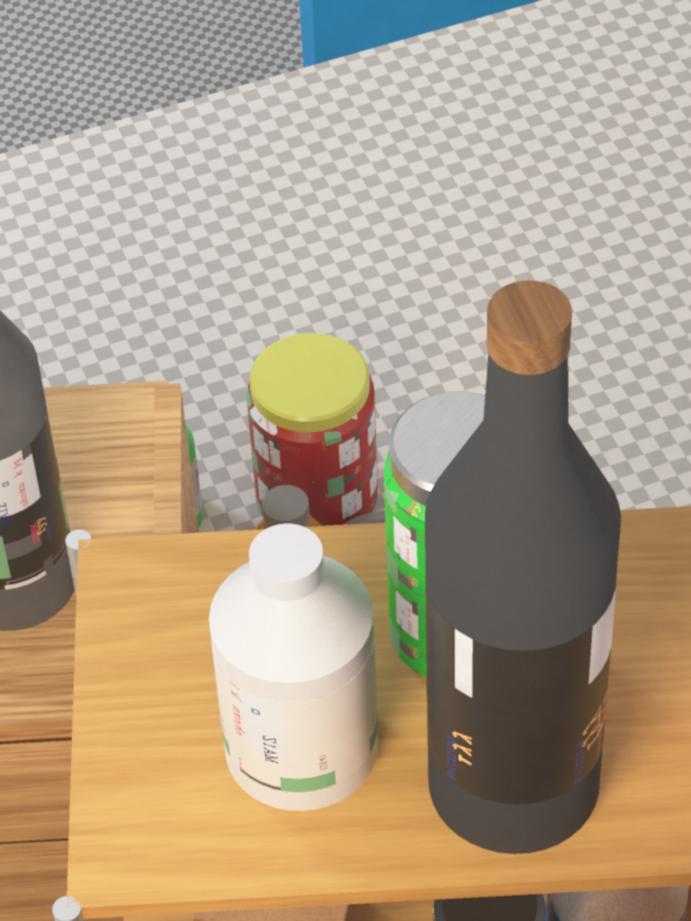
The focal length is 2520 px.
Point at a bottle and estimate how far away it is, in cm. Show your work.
Pixel: (520, 597)
Edge pixels: (426, 567), (616, 567)
Apparent size = 616 - 426 = 190 px
Actual size ≈ 7.4 cm
Distance from the camera = focal length × actual size / apparent size = 2520 × 7.4 / 190 = 98.1 cm
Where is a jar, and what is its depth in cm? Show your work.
Pixel: (315, 425)
Edge pixels: (249, 432), (375, 427)
Apparent size = √((375 - 249)² + (432 - 427)²) = 126 px
Actual size ≈ 8.7 cm
Distance from the camera = focal length × actual size / apparent size = 2520 × 8.7 / 126 = 174.0 cm
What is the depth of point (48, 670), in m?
1.454
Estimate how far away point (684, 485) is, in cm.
182.5
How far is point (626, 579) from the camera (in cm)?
118.7
